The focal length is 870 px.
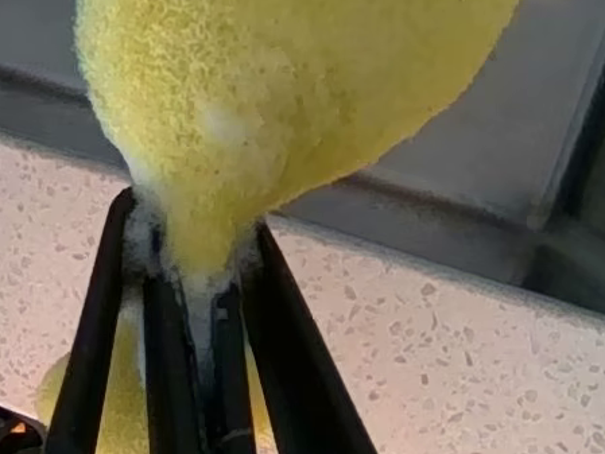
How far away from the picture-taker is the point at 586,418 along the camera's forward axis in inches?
12.47

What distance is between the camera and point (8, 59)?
0.530m

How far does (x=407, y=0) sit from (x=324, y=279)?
211 millimetres

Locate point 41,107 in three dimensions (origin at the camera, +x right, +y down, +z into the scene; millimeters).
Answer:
(-138, -64, 444)

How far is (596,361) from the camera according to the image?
31.5cm

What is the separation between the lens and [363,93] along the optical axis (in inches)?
4.25

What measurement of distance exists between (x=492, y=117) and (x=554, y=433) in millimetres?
246

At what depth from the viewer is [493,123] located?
0.524 meters

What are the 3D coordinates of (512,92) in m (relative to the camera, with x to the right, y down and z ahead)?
(0.112, -0.074, 0.524)

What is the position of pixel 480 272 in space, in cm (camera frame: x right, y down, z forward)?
(6.2, 1.7, 34.4)

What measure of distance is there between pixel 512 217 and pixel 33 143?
29.3cm

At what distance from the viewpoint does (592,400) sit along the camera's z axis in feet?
1.037

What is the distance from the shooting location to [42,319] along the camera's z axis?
318mm

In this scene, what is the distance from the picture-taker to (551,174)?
1.691 ft

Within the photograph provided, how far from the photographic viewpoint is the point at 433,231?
1.490ft

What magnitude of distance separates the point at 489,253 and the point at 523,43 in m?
0.148
